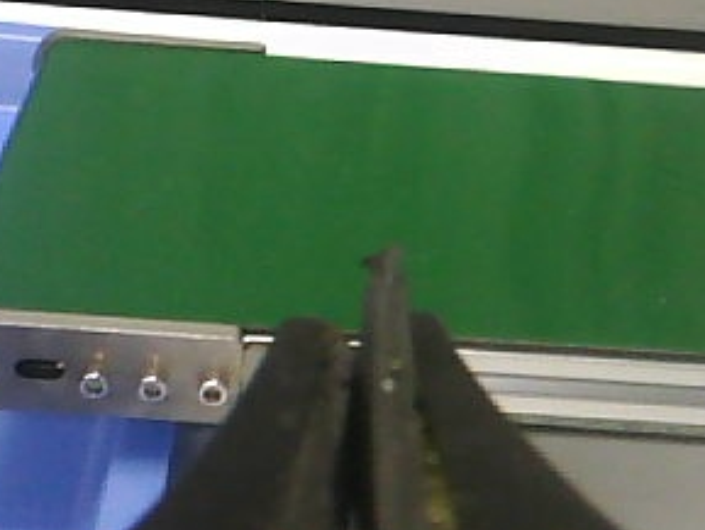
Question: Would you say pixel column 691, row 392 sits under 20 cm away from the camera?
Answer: no

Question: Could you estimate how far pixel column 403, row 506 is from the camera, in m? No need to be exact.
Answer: 0.09 m

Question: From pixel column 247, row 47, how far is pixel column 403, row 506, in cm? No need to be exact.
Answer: 35 cm

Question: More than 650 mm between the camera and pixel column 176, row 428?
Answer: no

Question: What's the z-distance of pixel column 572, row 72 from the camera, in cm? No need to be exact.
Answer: 59 cm

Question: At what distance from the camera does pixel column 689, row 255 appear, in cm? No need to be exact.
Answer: 35 cm

